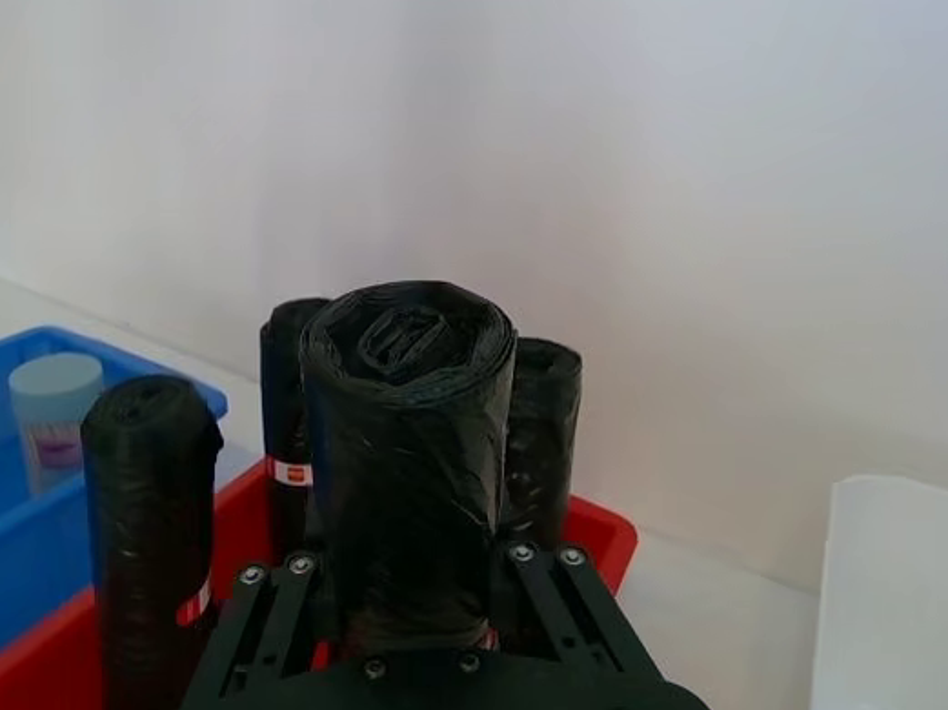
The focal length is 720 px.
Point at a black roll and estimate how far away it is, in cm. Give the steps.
Pixel: (151, 441)
Edge pixels: (91, 550), (211, 541)
Size in the image = √((211 - 91)² + (550 - 541)²) = 120 px
Real size ≈ 3.8 cm
Depth = focal length × real size / size in the image = 720 × 3.8 / 120 = 22.8 cm
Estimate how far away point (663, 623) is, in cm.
35.9
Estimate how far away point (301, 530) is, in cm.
32.9
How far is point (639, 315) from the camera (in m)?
0.392
